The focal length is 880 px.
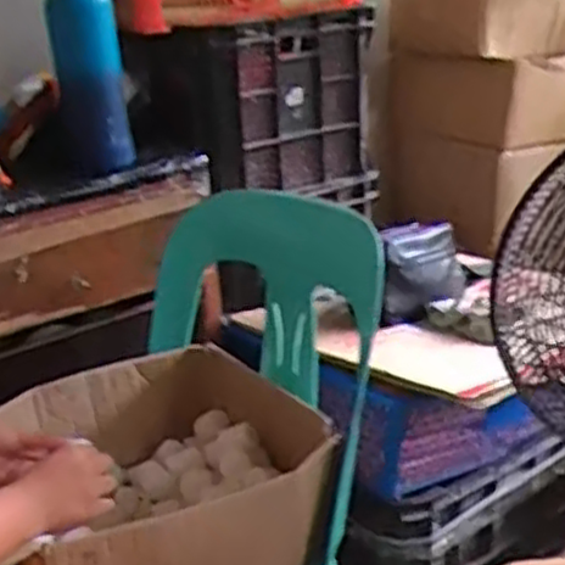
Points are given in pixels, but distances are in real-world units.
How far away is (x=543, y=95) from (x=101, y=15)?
3.995ft

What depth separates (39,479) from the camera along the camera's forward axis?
2.766 feet

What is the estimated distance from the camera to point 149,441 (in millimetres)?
1186

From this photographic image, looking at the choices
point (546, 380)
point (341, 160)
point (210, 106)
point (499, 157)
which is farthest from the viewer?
point (499, 157)

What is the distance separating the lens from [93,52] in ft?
3.97

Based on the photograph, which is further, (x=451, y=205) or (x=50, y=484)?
(x=451, y=205)

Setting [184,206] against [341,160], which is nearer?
[184,206]

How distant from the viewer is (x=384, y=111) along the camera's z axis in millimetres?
2341

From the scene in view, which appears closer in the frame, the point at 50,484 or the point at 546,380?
the point at 50,484

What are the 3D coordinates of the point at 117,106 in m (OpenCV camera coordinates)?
(-0.237, -0.251, 1.282)

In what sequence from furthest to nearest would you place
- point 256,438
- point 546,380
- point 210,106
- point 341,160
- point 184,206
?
point 341,160
point 210,106
point 184,206
point 256,438
point 546,380

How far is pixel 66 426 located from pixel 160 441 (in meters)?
0.15

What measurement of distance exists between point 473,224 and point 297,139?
809mm

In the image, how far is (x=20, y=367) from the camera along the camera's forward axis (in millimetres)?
1301

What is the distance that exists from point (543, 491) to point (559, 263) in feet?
2.25

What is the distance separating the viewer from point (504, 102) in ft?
6.72

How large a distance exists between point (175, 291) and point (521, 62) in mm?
1210

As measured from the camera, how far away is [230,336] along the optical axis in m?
1.47

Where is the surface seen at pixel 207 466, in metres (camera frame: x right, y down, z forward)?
(-0.097, 0.240, 1.134)

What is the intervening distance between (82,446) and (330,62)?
0.87 meters

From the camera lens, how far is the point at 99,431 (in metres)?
1.14

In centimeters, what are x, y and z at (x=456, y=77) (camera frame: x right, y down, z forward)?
(41.0, -48.3, 214.5)

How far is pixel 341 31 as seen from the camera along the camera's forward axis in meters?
1.51
